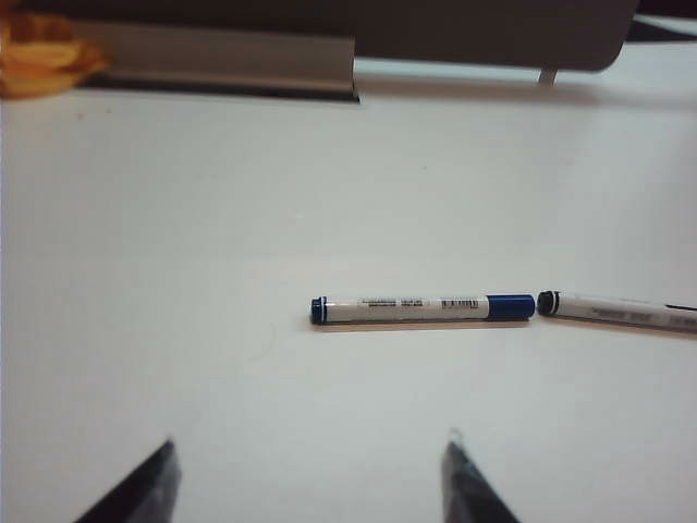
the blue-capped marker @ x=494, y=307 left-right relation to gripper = right
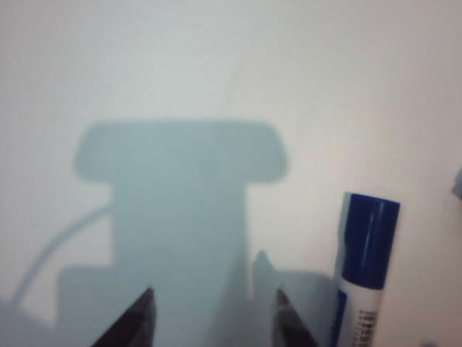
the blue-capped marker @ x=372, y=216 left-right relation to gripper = right
